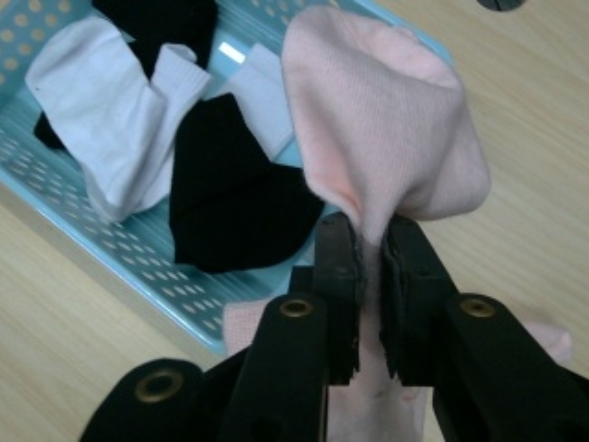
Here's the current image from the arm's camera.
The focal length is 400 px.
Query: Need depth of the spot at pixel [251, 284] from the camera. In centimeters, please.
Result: 29.0 centimeters
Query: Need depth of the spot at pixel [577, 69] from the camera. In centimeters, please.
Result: 29.7 centimeters
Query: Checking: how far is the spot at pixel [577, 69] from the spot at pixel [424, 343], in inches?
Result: 13.0 inches
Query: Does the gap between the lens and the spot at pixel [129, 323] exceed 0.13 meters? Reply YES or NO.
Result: YES
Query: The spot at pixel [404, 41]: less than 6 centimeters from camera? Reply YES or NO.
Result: NO
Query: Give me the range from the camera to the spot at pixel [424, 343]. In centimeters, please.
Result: 7.6 centimeters
